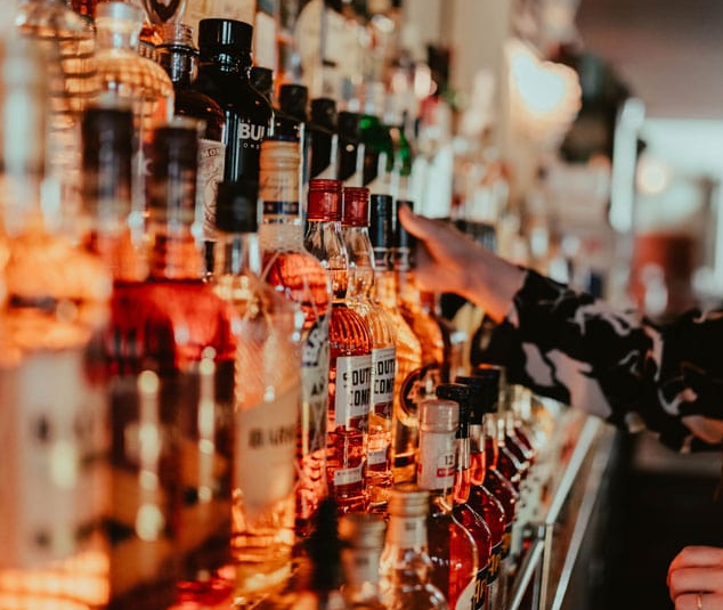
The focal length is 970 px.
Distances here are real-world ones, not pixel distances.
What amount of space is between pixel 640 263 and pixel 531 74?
15.5m

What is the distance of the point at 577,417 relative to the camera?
2.78 m

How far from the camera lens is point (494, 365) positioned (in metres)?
1.72

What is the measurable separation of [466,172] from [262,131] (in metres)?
1.53

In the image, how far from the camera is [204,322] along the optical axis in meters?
0.65

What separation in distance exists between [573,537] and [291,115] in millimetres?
1005

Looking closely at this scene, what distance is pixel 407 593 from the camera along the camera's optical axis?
2.37 ft

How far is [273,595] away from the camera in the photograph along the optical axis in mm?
705

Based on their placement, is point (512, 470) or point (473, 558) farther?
point (512, 470)

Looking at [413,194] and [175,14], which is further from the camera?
[413,194]

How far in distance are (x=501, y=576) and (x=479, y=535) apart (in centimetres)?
20

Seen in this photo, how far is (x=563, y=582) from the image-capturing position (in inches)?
56.2

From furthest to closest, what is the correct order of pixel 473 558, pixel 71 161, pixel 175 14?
pixel 175 14 > pixel 473 558 > pixel 71 161

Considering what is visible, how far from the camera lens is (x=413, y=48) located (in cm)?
237

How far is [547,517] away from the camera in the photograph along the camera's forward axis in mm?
1486

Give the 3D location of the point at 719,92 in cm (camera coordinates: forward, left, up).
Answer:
(1110, -412, 245)

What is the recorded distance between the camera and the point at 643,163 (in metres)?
12.3

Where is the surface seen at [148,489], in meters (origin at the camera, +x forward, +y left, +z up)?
(0.60, 0.13, -0.12)

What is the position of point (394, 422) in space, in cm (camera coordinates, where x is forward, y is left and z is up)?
(102, -3, -12)

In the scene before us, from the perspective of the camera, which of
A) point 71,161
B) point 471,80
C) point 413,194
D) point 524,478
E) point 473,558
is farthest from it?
point 471,80

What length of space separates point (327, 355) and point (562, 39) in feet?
19.9

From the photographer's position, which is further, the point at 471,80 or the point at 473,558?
the point at 471,80

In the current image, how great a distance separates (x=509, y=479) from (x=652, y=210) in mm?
19007
